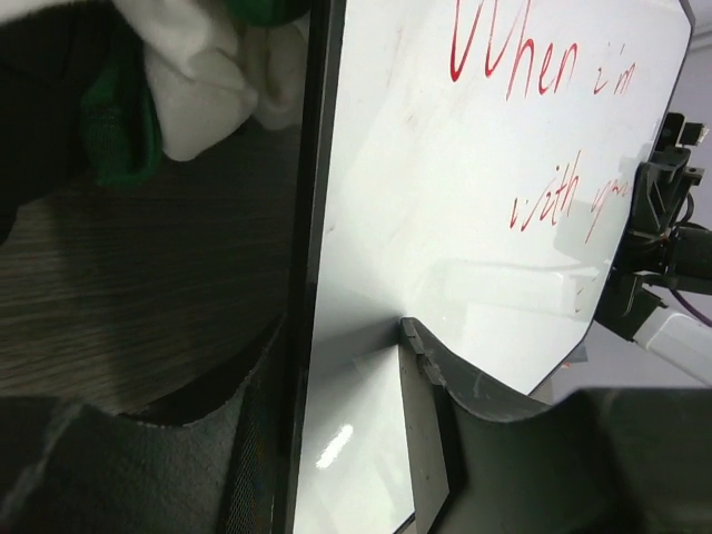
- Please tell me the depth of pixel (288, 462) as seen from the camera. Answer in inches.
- Depth: 4.9 in.
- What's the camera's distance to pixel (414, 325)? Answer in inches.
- I'd estimate 5.2 in.
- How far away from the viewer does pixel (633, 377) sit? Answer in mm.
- Its depth is about 773 mm.
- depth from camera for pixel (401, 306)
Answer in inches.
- Depth: 5.8 in.
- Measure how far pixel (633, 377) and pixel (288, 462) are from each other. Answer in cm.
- Around 83.9 cm, point to point.
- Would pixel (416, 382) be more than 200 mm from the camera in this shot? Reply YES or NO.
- NO.
